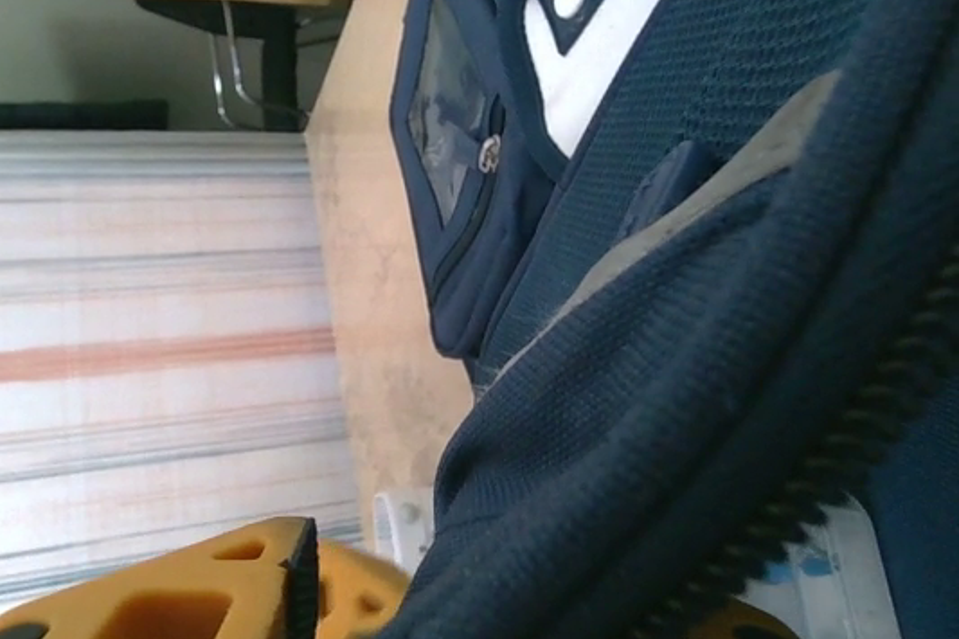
Estimate the left/right move needed to align the gripper with the bag located at (x=702, y=369). 24 mm to the right
In the wrist view, how should the gripper be shifted to sit in line with the zipper located at (x=918, y=360)? 38 mm to the right and 45 mm up
